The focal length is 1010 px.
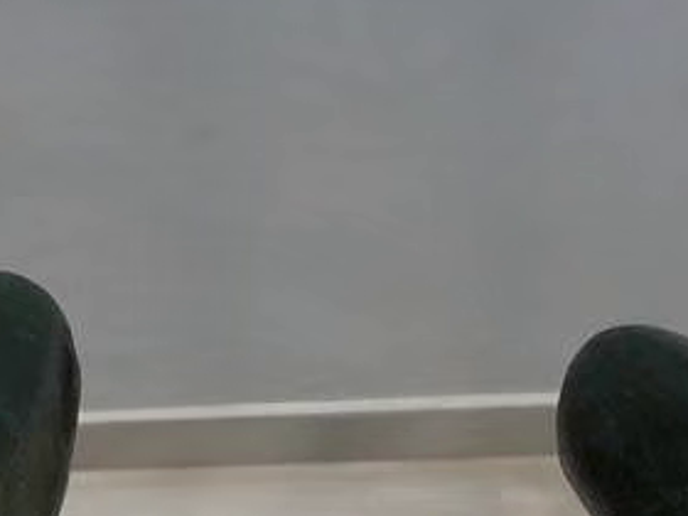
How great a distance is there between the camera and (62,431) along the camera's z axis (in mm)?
93

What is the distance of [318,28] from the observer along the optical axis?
3.165 ft

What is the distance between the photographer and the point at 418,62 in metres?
0.984

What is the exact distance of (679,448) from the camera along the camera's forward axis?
0.085 m
